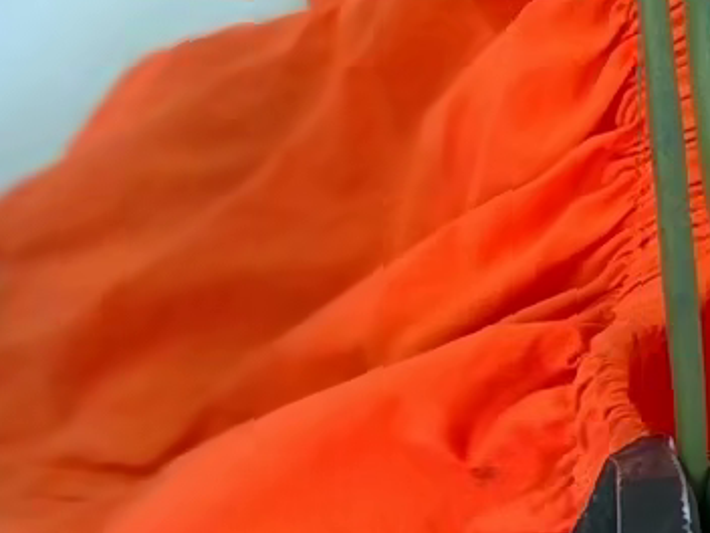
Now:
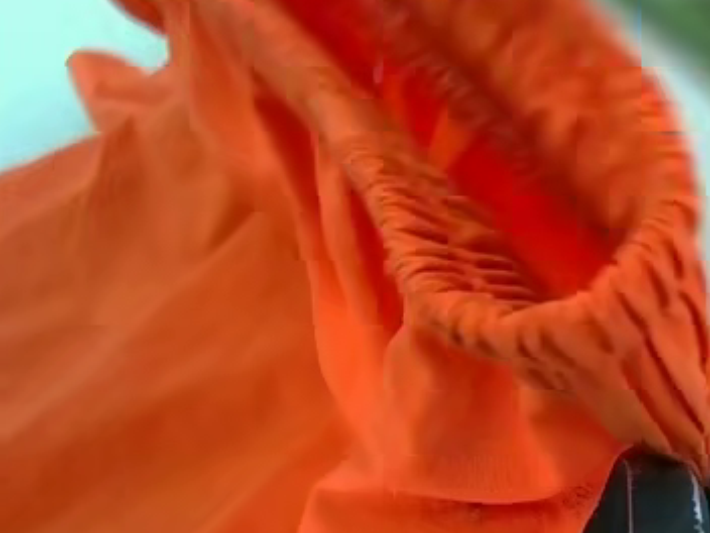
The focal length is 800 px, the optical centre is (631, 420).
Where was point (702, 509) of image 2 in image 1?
on the gripper
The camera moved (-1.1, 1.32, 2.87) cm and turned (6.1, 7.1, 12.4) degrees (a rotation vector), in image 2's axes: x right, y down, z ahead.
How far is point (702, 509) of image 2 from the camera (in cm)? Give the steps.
In image 1: it moves with the camera, so can't triangulate
Estimated depth: about 7.2 cm
